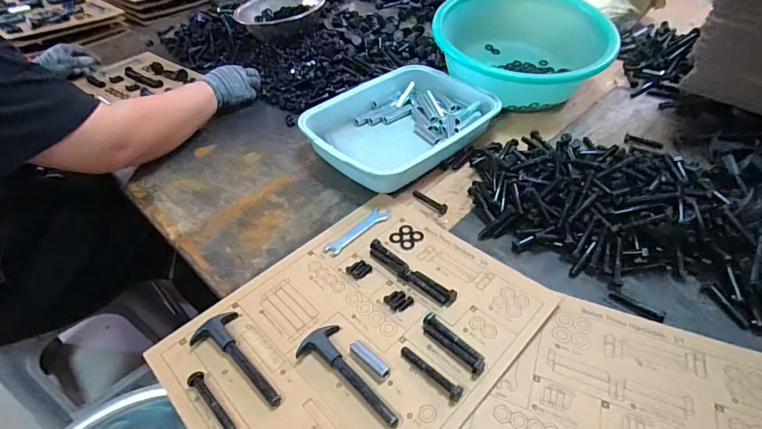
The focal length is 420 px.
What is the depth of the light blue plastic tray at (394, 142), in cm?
73.8
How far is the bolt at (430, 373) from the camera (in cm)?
42.5
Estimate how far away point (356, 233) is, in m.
0.59
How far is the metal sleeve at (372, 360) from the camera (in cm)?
44.1
